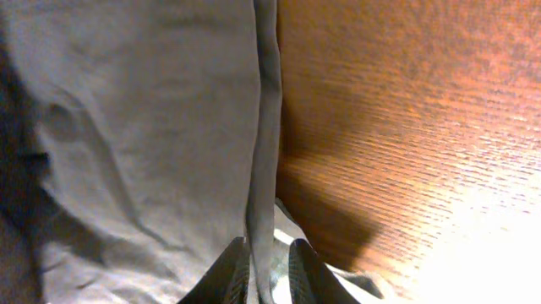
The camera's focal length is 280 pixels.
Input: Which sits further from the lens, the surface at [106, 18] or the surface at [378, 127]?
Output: Depth comparison of the surface at [378, 127] and the surface at [106, 18]: the farther is the surface at [106, 18].
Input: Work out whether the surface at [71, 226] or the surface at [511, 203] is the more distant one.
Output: Seen from the camera, of the surface at [71, 226] and the surface at [511, 203] the further one is the surface at [71, 226].
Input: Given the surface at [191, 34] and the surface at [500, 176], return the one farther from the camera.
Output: Of the two, the surface at [191, 34] and the surface at [500, 176], the farther is the surface at [191, 34].
